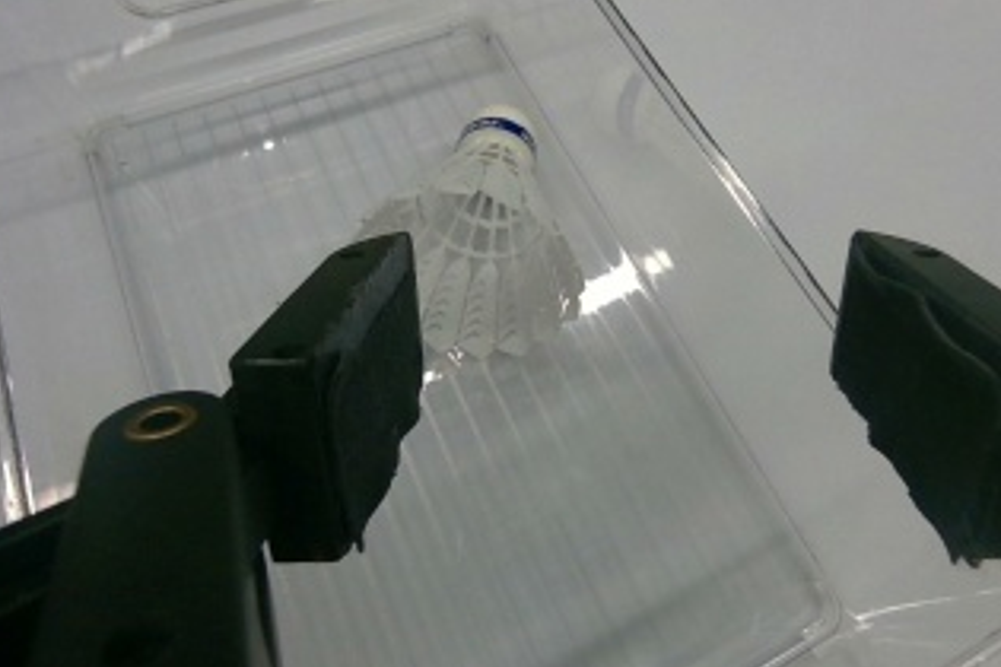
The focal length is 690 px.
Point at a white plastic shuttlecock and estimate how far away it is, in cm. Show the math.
Location: (500, 274)
Edges: (437, 168), (542, 338)
Span in pixels = sqrt((542 - 437)**2 + (338 - 168)**2) = 200 px
Actual span ~ 6.2 cm
Distance = focal length * actual span / span in pixels = 690 * 6.2 / 200 = 21.4 cm
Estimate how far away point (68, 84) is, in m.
0.25
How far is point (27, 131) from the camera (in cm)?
23.9
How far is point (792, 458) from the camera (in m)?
0.21
